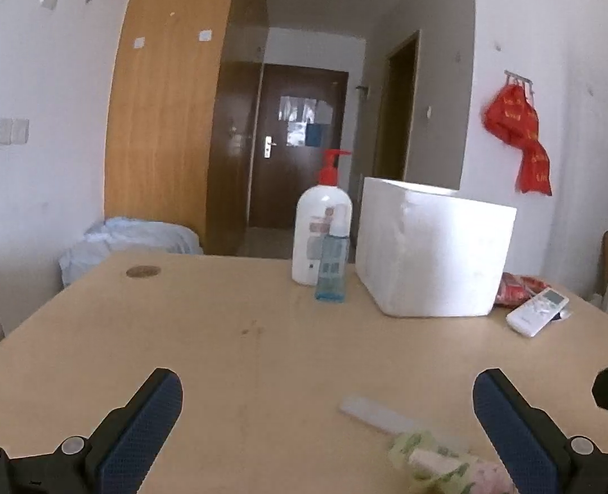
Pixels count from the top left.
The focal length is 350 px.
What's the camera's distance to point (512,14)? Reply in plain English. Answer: Seen from the camera, point (512,14) lies at a depth of 4.5 ft.
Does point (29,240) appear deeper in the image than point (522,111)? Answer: No
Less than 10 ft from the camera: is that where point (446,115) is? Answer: Yes
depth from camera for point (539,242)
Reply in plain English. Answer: Relative to the camera, point (539,242) sits at a depth of 5.7 ft.
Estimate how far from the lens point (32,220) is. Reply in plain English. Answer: The camera sees point (32,220) at a depth of 3.3 ft.
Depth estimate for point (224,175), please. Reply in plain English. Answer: Looking through the camera, point (224,175) is about 7.0 ft away.
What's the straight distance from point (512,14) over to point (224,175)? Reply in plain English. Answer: The actual distance between point (512,14) and point (224,175) is close to 6.7 ft.
